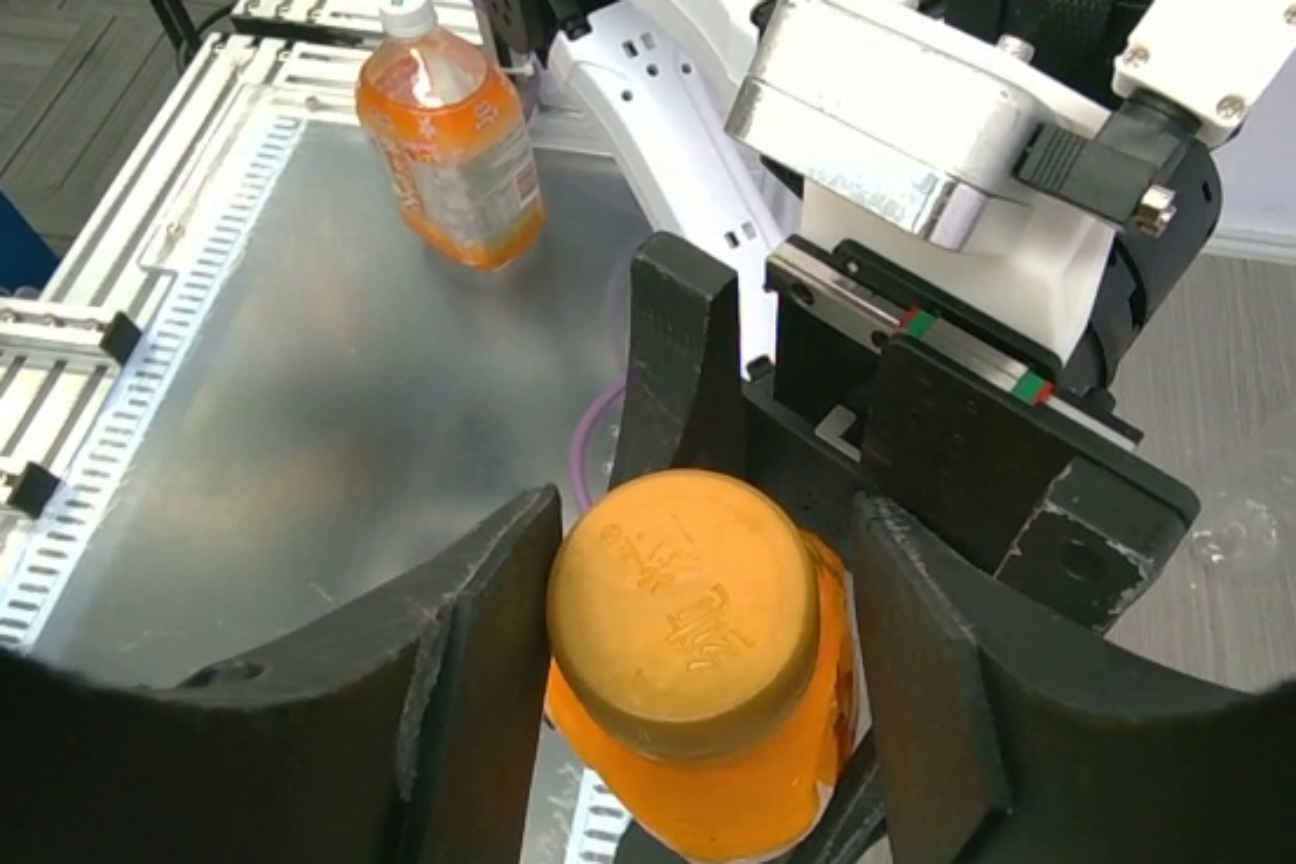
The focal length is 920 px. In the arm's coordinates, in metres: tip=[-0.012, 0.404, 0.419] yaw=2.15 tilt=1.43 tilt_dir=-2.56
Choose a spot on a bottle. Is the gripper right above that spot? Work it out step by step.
Bottle: pixel (701, 687)
Spot straight below the gripper: (703, 825)
Offset right in the picture ≈ 0.000 m
Offset up in the picture ≈ -0.032 m (measured in the arm's xy plane; from this camera angle, the point appears above the landing spot)
Picture right, in the arm's axes = (cos(yaw), sin(yaw)) = (cos(2.15), sin(2.15)) = (-0.547, 0.837)
Picture up, in the arm's axes = (-sin(yaw), cos(yaw)) = (-0.837, -0.547)
Move = offset right × picture right + offset up × picture up = 0.000 × (-0.547, 0.837) + (-0.032) × (-0.837, -0.547) = (0.027, 0.018) m
Target = tip + move = (-0.012, 0.404) + (0.027, 0.018) = (0.015, 0.422) m
Length of the move = √(0.027² + 0.018²) = 0.032 m
Lined up (within 0.02 m)? 0.032 ≥ 0.02, so no
